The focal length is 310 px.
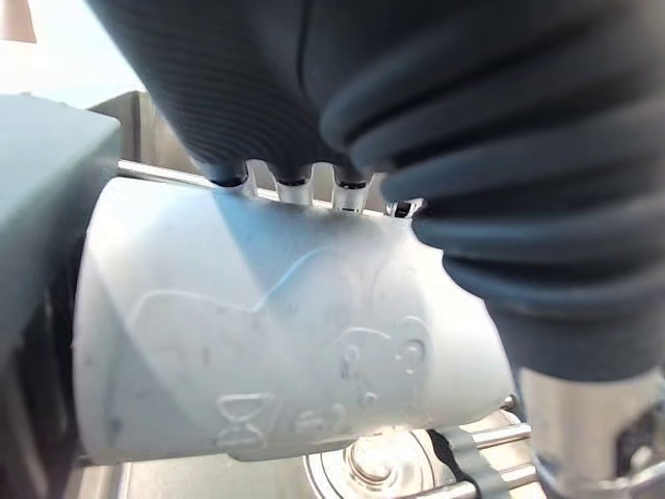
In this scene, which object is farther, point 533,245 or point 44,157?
point 44,157

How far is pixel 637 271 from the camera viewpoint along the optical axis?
53 mm

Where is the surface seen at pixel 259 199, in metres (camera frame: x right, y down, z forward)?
(-0.025, -0.018, 0.094)

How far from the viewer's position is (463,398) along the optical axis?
9.7 centimetres

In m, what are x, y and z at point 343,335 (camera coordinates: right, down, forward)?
(0.000, 0.021, 0.086)

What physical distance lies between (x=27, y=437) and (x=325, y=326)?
72mm

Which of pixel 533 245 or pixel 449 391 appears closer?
pixel 533 245

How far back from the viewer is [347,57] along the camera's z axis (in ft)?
0.186

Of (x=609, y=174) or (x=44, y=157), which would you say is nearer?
(x=609, y=174)

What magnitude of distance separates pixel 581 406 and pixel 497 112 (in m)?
0.058

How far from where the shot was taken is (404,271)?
0.301ft

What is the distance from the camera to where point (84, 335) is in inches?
2.83

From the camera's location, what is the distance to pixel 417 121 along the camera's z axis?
0.058m

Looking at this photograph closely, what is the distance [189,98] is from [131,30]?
1.5cm

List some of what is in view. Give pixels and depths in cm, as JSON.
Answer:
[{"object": "cup", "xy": [282, 344], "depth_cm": 8.1}]

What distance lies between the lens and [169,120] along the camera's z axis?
0.078 meters

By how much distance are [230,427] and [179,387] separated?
0.017m

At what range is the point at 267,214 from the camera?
89 millimetres
